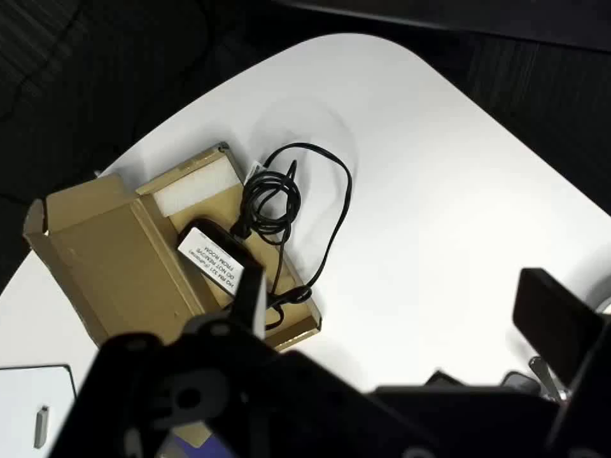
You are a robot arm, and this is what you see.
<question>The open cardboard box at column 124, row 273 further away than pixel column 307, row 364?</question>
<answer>Yes.</answer>
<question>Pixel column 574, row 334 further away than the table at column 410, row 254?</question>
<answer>No.</answer>
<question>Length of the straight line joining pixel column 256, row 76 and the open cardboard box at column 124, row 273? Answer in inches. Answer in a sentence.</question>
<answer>Taking depth into account, pixel column 256, row 76 and the open cardboard box at column 124, row 273 are 11.3 inches apart.</answer>
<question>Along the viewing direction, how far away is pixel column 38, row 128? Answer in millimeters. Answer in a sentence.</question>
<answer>Pixel column 38, row 128 appears at a camera distance of 1409 millimeters.</answer>
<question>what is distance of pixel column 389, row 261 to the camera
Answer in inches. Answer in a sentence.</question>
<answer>From the lens, pixel column 389, row 261 is about 23.7 inches away.</answer>
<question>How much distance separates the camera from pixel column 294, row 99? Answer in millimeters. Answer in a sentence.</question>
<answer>Seen from the camera, pixel column 294, row 99 lies at a depth of 579 millimeters.</answer>
